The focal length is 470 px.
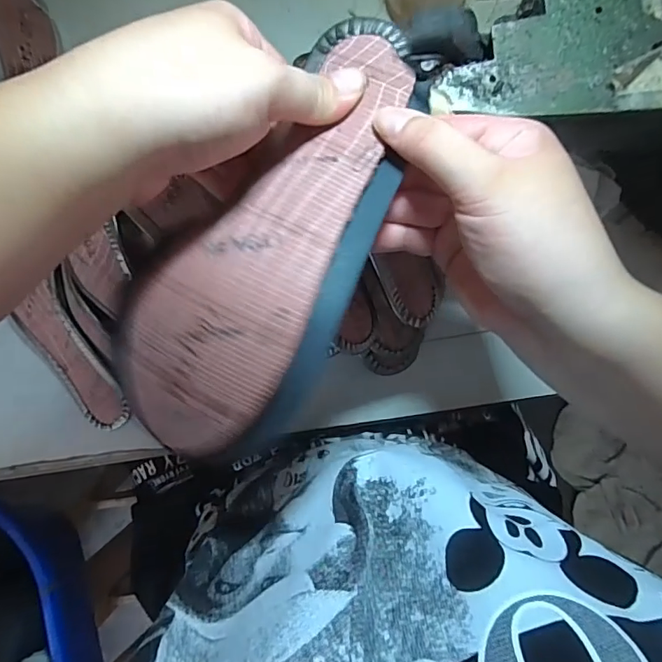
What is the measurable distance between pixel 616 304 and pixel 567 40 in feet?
0.416

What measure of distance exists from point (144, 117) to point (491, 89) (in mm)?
159

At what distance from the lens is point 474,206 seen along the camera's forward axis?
0.625ft

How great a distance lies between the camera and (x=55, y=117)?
0.134m

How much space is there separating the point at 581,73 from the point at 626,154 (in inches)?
7.54

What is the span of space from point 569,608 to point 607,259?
0.138m

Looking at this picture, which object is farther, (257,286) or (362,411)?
(362,411)

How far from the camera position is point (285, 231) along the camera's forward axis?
0.202 metres

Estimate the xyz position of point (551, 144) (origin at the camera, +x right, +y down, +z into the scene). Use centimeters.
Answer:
(9.3, -7.9, 19.9)

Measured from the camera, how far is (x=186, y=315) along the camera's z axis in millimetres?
205

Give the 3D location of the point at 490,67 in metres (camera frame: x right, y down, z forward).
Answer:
(0.074, -0.123, 0.220)

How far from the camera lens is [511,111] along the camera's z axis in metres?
0.220

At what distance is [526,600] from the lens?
0.627ft

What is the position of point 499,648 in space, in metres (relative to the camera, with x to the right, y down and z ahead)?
(0.065, 0.122, 0.182)

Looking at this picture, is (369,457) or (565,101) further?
(369,457)

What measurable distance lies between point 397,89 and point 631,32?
0.108m

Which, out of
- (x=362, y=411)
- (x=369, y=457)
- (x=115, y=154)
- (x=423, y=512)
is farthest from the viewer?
(x=362, y=411)

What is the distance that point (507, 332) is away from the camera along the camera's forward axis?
21.8cm

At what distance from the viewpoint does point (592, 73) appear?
21.5 cm

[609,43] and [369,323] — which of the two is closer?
[609,43]

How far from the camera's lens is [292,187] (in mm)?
209

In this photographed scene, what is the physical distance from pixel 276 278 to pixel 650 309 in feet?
0.494

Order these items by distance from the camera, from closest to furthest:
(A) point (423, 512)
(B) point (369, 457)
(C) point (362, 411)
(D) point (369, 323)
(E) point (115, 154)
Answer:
(E) point (115, 154)
(A) point (423, 512)
(B) point (369, 457)
(D) point (369, 323)
(C) point (362, 411)
